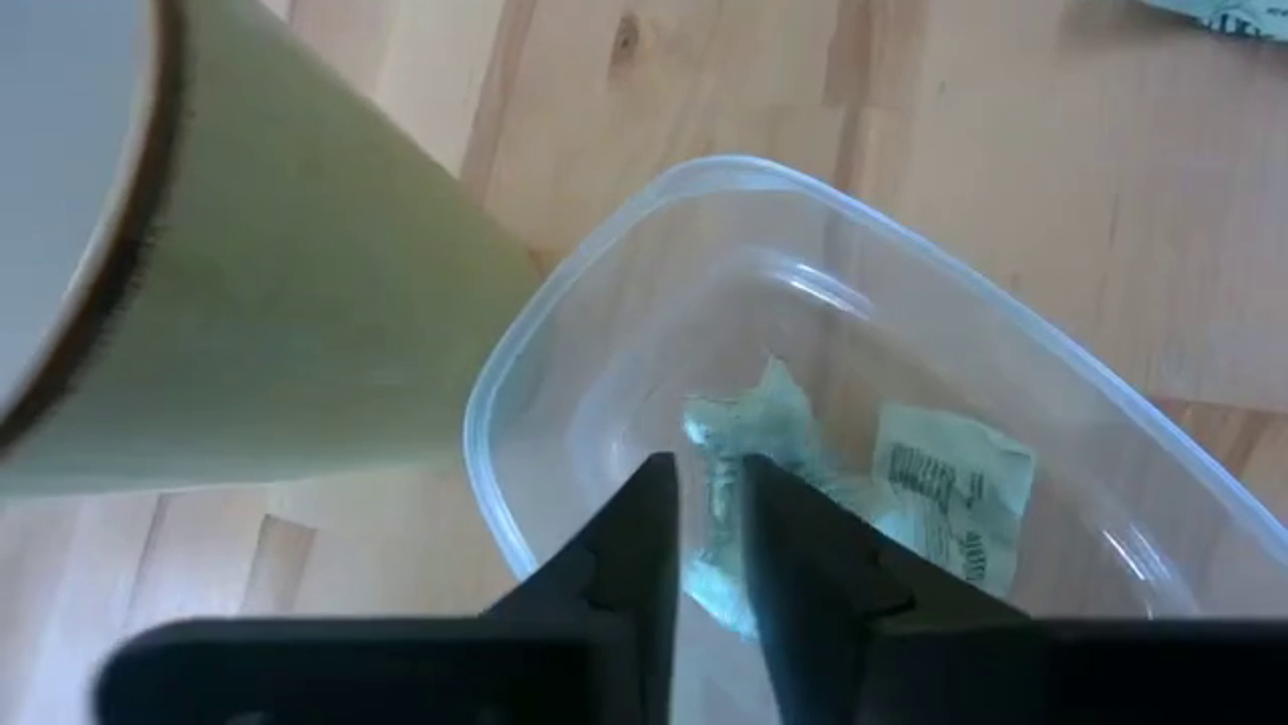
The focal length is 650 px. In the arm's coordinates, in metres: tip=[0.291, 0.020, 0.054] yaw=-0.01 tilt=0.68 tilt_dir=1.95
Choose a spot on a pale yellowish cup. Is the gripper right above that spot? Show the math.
Pale yellowish cup: pixel (264, 303)
Going straight down, the gripper lands at: (756, 505)
Error right in the picture ≈ -0.054 m
Error up in the picture ≈ 0.022 m
Picture right, in the arm's axes = (cos(yaw), sin(yaw)) = (cos(-0.01), sin(-0.01)) = (1.000, -0.010)
Picture up, in the arm's axes = (-sin(yaw), cos(yaw)) = (0.010, 1.000)
Move = error right × picture right + error up × picture up = -0.054 × (1.000, -0.010) + 0.022 × (0.010, 1.000) = (-0.054, 0.023) m
Goal = tip + move = (0.291, 0.020) + (-0.054, 0.023) = (0.237, 0.043) m
Length of the move = √((-0.054)² + 0.023²) = 0.059 m
Lined up (within 0.02 m)? 0.059 ≥ 0.02, so no
